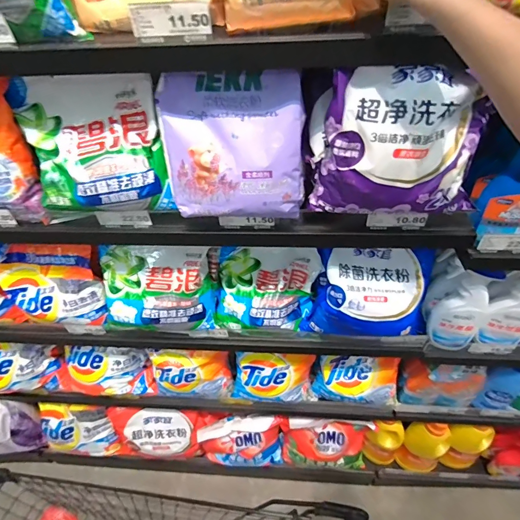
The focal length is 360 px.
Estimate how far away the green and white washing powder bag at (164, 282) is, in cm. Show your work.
Edge pixels: (103, 287), (216, 287)
Actual span ~ 23.6 cm
Span in the image = 216 - 103 = 113 px
Depth = focal length * actual span / span in the image = 360 * 23.6 / 113 = 75.2 cm
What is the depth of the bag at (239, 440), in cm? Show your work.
Edge pixels: (197, 440), (280, 440)
Actual span ~ 27.1 cm
Span in the image = 280 - 197 = 83 px
Depth = focal length * actual span / span in the image = 360 * 27.1 / 83 = 117.5 cm
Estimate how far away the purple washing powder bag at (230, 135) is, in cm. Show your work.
Edge pixels: (157, 121), (305, 121)
Actual span ~ 20.7 cm
Span in the image = 305 - 157 = 148 px
Depth = focal length * actual span / span in the image = 360 * 20.7 / 148 = 50.4 cm
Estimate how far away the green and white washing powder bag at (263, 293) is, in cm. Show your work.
Edge pixels: (218, 268), (323, 268)
Actual span ~ 23.0 cm
Span in the image = 323 - 218 = 105 px
Depth = focal length * actual span / span in the image = 360 * 23.0 / 105 = 78.9 cm
